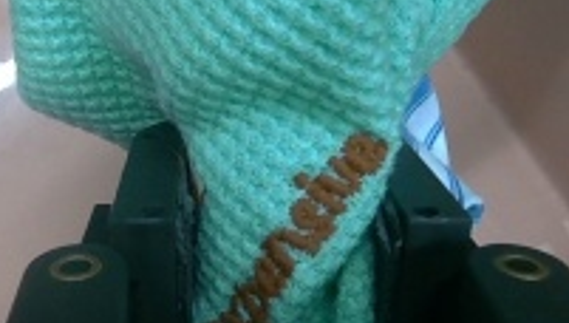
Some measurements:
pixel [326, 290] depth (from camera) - 8.8 centimetres
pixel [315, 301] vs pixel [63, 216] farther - pixel [63, 216]
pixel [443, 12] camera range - 8.8 centimetres
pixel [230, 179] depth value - 8.6 centimetres
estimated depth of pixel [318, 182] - 8.4 centimetres
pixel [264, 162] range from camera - 8.5 centimetres
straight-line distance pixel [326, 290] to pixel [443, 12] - 4.2 centimetres
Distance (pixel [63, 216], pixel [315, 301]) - 9.5 centimetres
